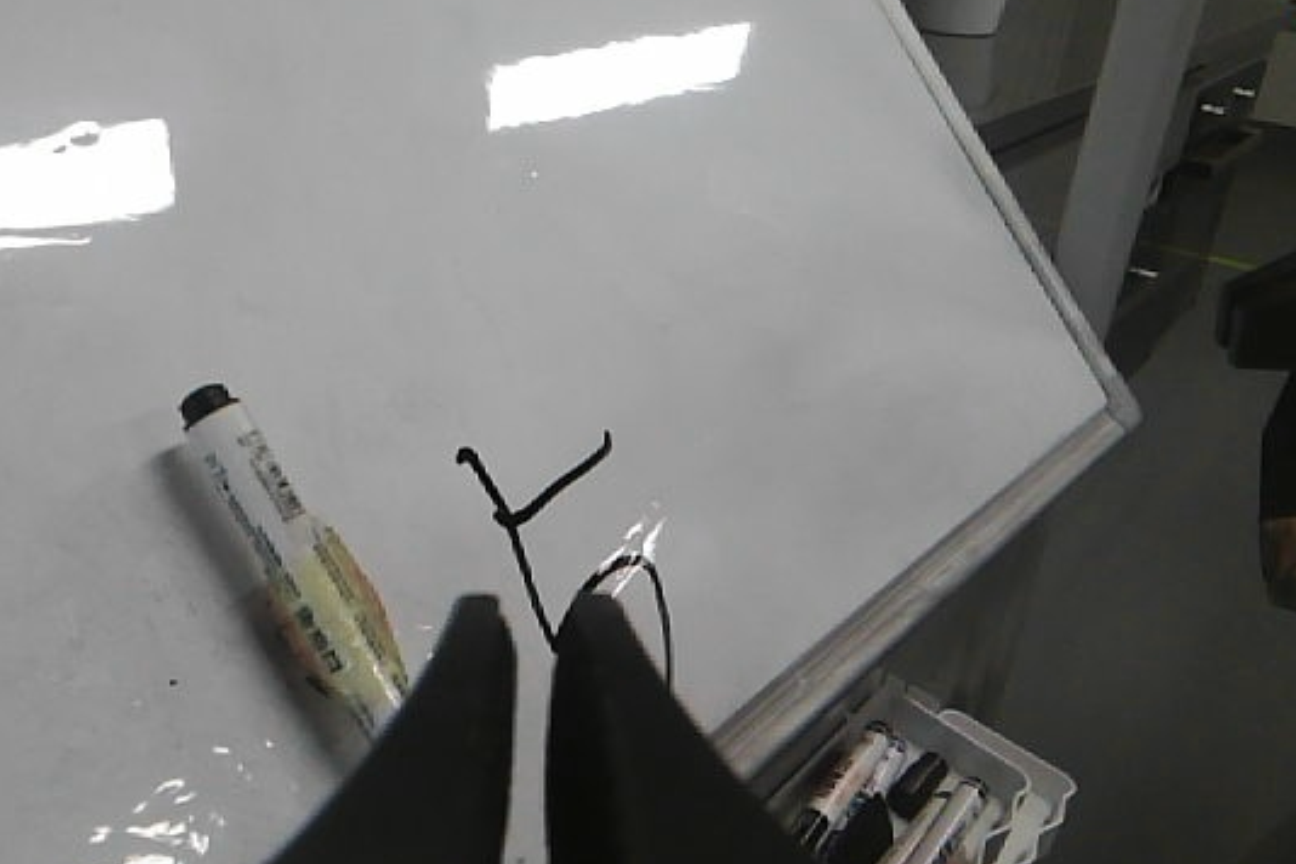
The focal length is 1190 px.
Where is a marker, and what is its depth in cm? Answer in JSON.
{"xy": [326, 605], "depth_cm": 30.1}
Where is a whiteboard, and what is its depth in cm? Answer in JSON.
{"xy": [503, 132], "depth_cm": 44.6}
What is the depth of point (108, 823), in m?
0.28
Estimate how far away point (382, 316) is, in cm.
37.9
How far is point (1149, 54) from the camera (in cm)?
63.1
